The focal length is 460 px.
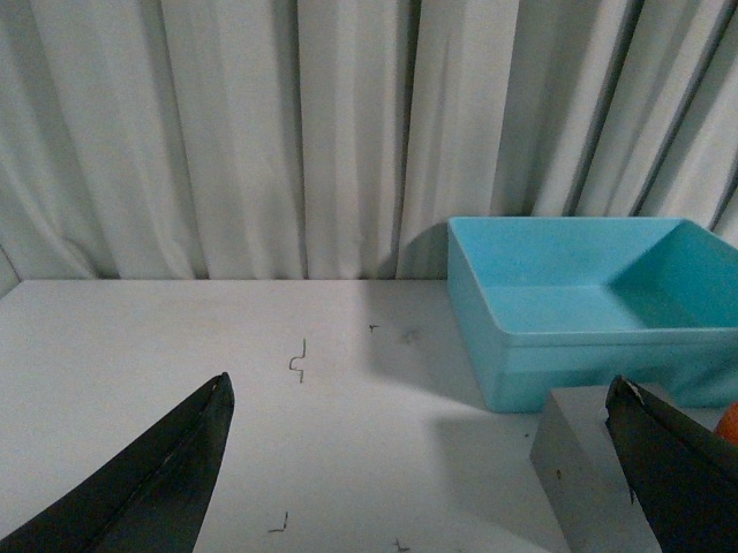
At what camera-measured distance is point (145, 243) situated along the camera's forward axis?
59.4 centimetres

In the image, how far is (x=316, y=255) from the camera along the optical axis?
615 mm

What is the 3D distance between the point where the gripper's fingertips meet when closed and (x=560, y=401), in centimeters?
27.7

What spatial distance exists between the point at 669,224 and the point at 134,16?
66.1cm

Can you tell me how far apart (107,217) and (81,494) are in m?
0.585

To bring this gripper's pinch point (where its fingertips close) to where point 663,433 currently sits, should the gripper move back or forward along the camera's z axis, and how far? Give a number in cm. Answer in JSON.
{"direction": "back", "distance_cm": 1.9}

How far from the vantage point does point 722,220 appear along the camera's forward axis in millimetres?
609

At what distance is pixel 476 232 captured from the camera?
0.580 meters

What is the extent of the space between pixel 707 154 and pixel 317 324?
50.7 cm

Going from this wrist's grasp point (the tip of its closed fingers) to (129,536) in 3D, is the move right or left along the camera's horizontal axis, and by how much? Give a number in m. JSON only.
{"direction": "left", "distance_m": 0.043}

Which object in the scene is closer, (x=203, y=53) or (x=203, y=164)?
(x=203, y=53)

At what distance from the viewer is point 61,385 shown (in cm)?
46.7

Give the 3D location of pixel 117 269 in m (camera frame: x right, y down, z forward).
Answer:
(-0.345, -0.020, 0.628)

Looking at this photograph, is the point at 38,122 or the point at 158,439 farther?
the point at 38,122

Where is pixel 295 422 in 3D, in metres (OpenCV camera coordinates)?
(-0.068, 0.129, 0.427)

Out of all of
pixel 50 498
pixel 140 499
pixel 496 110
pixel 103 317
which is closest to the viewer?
pixel 140 499

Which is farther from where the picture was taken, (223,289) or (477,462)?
(223,289)

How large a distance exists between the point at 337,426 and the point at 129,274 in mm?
386

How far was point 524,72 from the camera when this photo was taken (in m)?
0.497

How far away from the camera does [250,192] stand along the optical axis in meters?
0.558

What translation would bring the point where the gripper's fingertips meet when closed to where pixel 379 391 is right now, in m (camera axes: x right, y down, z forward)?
(0.003, 0.087, 0.359)

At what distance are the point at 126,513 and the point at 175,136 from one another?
1.778ft

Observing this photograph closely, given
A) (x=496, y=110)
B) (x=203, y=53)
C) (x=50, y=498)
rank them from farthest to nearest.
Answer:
(x=496, y=110), (x=203, y=53), (x=50, y=498)

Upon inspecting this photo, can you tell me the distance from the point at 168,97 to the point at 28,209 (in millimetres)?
233

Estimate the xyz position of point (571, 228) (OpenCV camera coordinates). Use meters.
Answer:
(0.258, -0.069, 0.583)

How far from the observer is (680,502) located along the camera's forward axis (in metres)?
0.079

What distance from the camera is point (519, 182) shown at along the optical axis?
1.874ft
